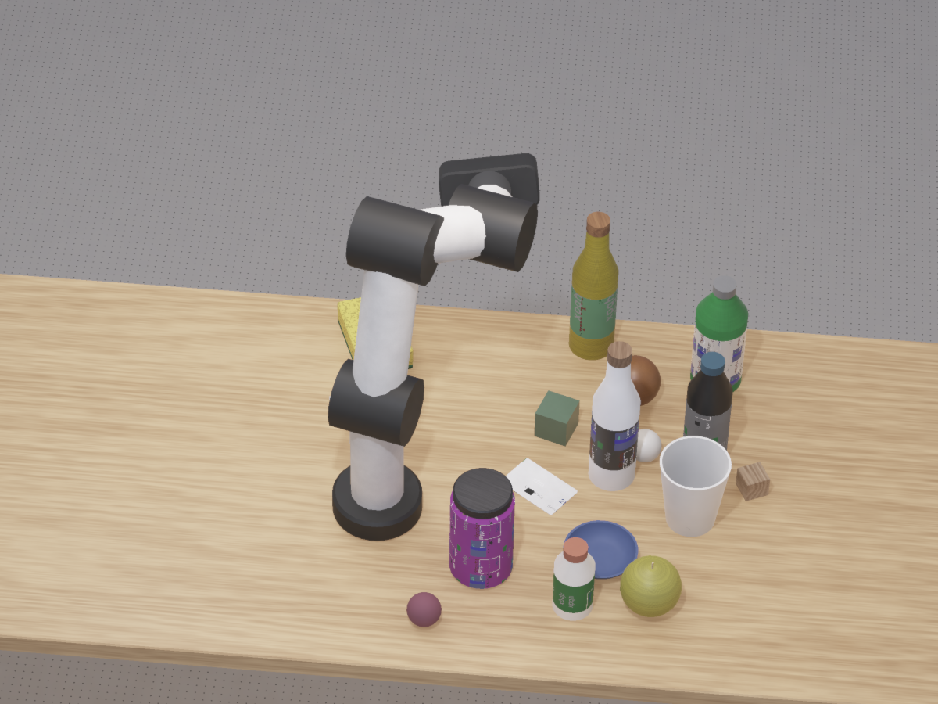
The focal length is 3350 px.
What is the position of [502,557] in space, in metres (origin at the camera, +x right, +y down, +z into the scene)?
(0.041, 0.252, 4.126)

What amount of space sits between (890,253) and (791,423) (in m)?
1.15

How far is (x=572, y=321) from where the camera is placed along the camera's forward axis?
4.40m

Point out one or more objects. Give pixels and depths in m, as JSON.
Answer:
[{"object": "ball", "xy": [424, 609], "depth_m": 4.092}, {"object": "block", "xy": [753, 481], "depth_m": 4.249}]

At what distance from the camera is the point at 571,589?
4088 millimetres

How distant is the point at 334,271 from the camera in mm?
5409

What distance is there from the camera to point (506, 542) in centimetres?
411.4

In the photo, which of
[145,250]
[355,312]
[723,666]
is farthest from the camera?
[145,250]

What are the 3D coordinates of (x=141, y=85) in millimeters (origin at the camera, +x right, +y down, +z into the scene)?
(-556, -453, 5704)

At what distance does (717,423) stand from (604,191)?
135.9 cm

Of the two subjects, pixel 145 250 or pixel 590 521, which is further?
pixel 145 250

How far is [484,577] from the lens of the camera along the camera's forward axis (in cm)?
414.1

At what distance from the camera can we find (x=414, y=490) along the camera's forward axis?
4.23m

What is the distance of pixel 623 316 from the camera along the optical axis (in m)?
5.35

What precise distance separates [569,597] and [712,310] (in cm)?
44.6

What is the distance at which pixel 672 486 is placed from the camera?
13.625 ft

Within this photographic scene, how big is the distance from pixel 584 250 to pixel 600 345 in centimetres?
15.4

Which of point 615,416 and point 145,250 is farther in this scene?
point 145,250
